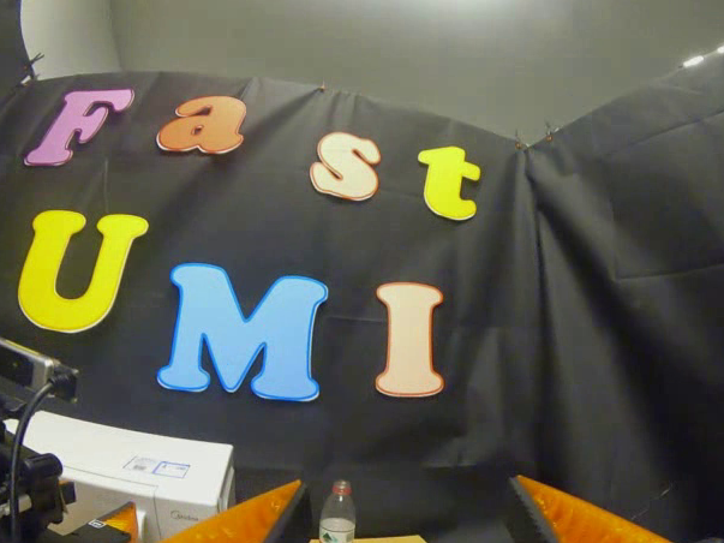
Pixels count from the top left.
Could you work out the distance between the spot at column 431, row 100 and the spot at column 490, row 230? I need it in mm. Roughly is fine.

Around 926 mm, point to point.

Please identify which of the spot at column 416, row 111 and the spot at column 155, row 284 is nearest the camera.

The spot at column 155, row 284 sits closer.

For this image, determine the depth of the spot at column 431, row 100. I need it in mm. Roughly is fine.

The depth is 1552 mm.

